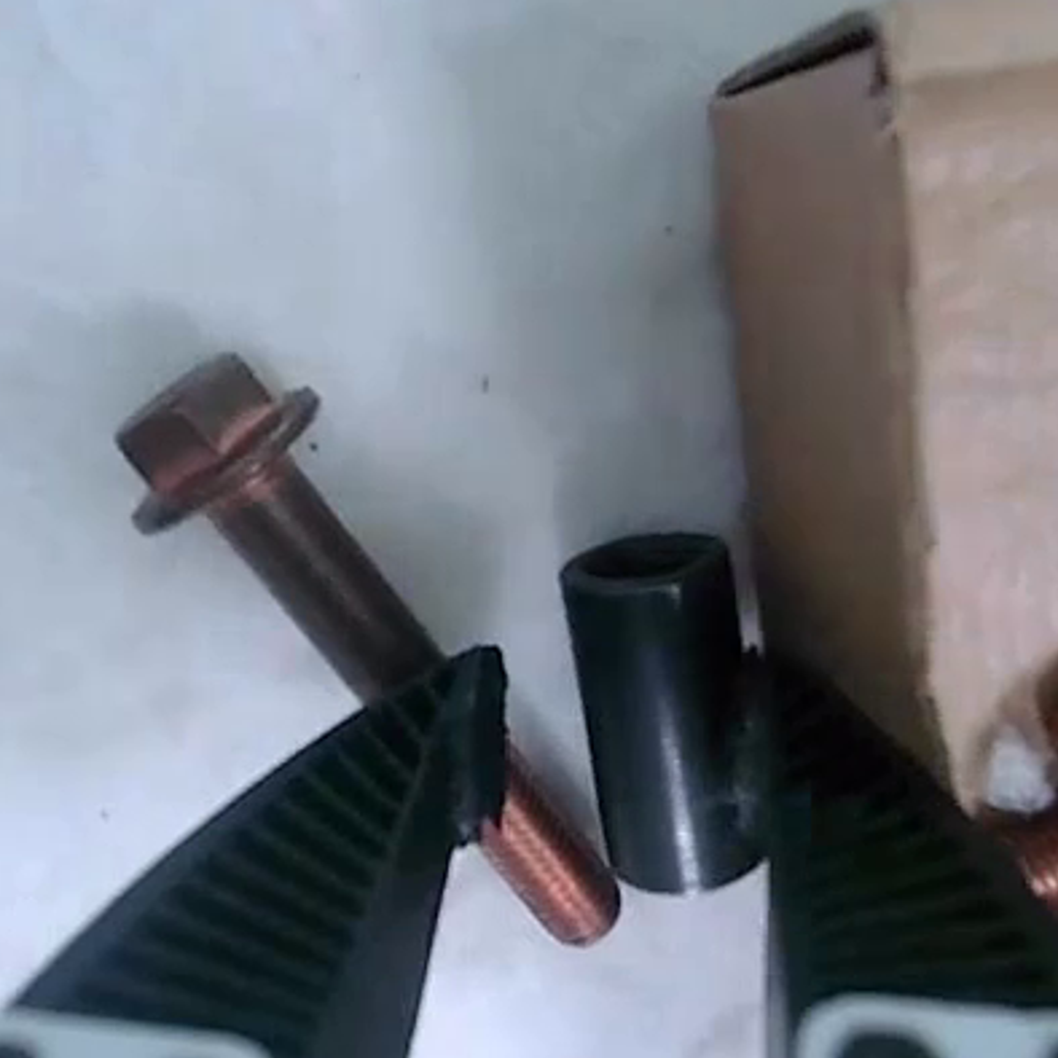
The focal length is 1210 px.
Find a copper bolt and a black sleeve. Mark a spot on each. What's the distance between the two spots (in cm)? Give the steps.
Copper bolt: at (342, 586), depth ≈ 13.5 cm
Black sleeve: at (661, 712), depth ≈ 13.8 cm
Difference in the image plane ≈ 3.9 cm
Depth difference = 13.8 − 13.5 = 0.3 cm
Distance = √(difference in the image plane² + depth difference²) = √(3.9² + 0.3²) = 3.9 cm
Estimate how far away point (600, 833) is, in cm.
16.1
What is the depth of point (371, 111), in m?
0.130
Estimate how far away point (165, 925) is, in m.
0.091
